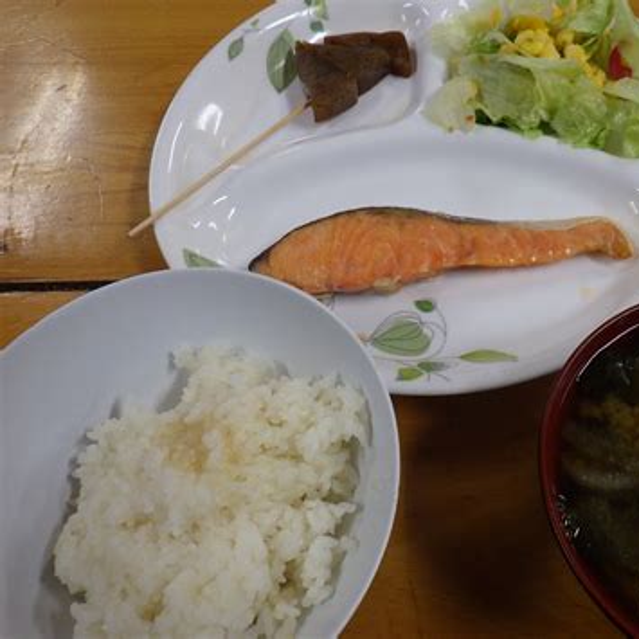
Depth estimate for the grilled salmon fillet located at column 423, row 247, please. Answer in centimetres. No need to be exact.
50 cm
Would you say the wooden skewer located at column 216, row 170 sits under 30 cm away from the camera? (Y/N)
N
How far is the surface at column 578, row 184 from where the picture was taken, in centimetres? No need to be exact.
54 cm
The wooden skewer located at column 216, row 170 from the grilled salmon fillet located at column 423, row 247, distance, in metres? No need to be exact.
0.10 m
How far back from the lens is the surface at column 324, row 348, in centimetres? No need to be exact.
43 cm
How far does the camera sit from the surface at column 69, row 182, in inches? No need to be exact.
21 in
